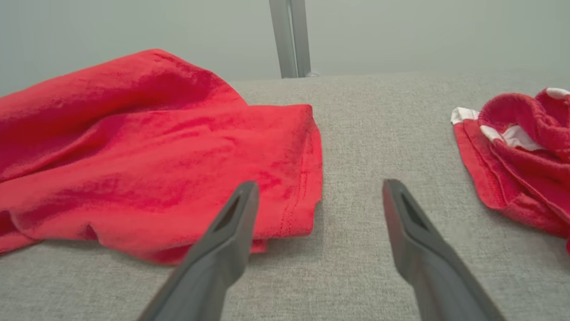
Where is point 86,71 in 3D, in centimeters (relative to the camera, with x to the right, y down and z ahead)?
(-17.3, -7.8, 28.4)

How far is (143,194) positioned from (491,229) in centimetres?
23.0

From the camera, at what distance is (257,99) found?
36.7 centimetres

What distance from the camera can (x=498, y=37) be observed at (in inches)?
25.04

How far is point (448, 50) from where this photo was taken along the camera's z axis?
66.9cm

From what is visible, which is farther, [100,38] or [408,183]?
[100,38]

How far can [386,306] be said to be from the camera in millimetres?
161

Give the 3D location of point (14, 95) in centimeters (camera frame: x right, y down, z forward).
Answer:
(-21.5, -5.2, 25.8)

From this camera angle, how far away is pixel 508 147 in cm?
20.6

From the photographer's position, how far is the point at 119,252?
21.1 centimetres

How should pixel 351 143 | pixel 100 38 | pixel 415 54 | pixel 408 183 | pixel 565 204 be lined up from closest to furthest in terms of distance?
pixel 565 204, pixel 408 183, pixel 351 143, pixel 415 54, pixel 100 38

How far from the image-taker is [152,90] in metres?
0.31

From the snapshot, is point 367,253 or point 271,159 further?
point 271,159

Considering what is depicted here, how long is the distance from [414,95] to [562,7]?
21.29 inches

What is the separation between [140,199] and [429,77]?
35.0 cm

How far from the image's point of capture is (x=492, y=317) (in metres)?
0.06

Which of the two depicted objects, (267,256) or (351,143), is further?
(351,143)

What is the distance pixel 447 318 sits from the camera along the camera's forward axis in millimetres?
61

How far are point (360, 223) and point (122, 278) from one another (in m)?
0.15

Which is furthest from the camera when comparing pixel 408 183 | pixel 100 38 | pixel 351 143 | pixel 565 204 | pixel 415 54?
pixel 100 38

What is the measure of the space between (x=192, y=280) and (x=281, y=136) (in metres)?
0.17

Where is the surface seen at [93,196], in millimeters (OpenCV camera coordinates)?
(-131, 25, 222)

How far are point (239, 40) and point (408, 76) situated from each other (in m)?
0.44
